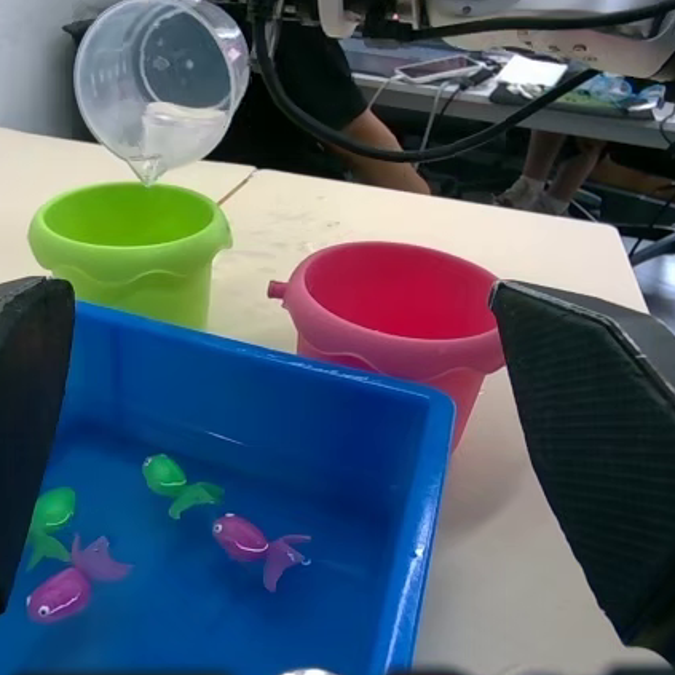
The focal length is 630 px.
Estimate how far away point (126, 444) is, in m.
0.310
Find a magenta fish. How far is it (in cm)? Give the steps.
Pixel: (61, 596)
Opposite edges: (30, 618), (107, 550)
Size in the image = √((107 - 30)² + (618 - 550)²) = 103 px
True size ≈ 3.8 cm
Depth = focal length × true size / size in the image = 630 × 3.8 / 103 = 23.2 cm
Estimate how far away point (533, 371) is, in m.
0.088
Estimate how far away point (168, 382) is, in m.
0.288
